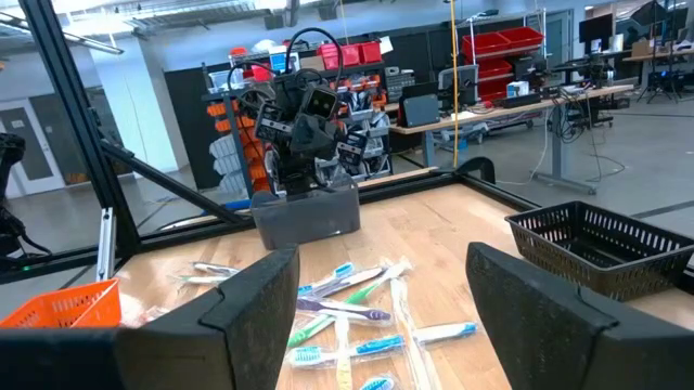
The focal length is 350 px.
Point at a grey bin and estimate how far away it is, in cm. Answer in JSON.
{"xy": [299, 221], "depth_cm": 60.1}
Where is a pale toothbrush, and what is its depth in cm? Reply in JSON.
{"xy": [453, 330], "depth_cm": 34.2}
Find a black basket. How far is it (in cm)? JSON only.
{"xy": [618, 255], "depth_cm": 40.4}
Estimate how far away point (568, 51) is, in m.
5.099
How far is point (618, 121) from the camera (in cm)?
481.8
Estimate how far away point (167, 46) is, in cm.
480.1
